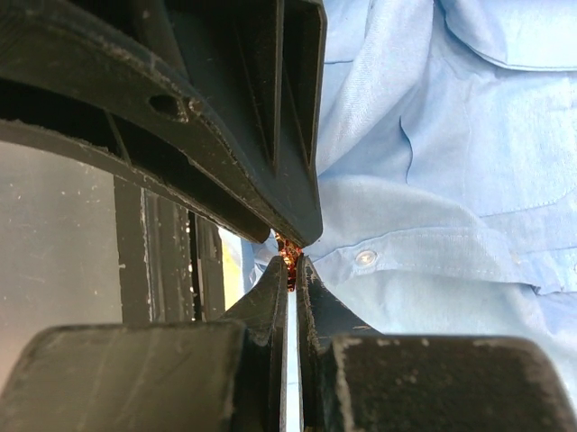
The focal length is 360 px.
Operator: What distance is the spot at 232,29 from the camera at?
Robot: approx. 9.3 cm
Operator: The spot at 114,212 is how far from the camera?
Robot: approx. 43.1 cm
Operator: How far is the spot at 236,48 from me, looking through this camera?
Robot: approx. 9.5 cm
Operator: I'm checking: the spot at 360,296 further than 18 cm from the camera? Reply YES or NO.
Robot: YES
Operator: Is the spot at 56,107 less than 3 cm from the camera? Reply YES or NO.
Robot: NO
